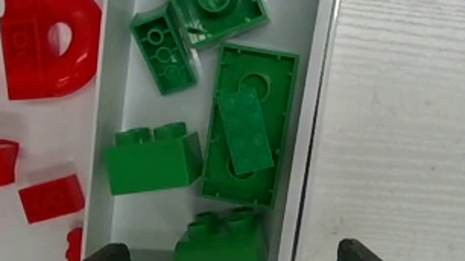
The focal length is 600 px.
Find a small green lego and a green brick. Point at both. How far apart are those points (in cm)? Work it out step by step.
Small green lego: at (154, 29), depth ≈ 23.6 cm
Green brick: at (148, 158), depth ≈ 23.0 cm
Offset across the image ≈ 5.1 cm
Depth offset = 23.6 - 23.0 = 0.6 cm
Straight-line distance = √(offset across the image² + depth offset²) = √(5.1² + 0.6²) = 5.1 cm
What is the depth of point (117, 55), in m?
0.245
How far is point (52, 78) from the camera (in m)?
0.244
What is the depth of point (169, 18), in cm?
23.5
